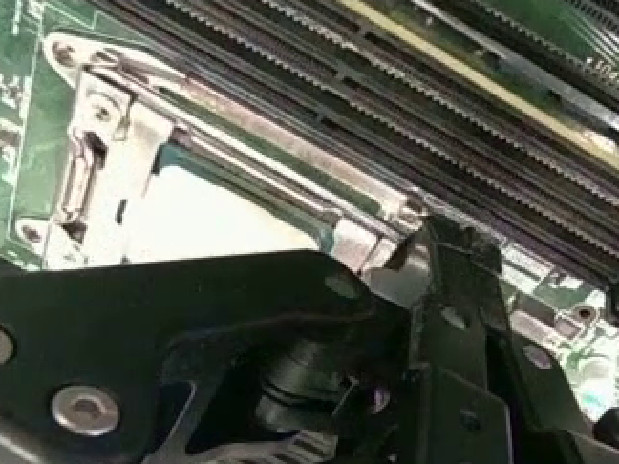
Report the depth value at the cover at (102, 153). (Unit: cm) 17.9 cm
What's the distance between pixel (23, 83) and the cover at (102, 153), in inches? 0.9 in
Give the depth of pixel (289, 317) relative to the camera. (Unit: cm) 9.9 cm
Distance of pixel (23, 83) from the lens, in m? 0.178 m
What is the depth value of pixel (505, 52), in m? 0.138 m
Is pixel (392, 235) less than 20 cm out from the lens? Yes
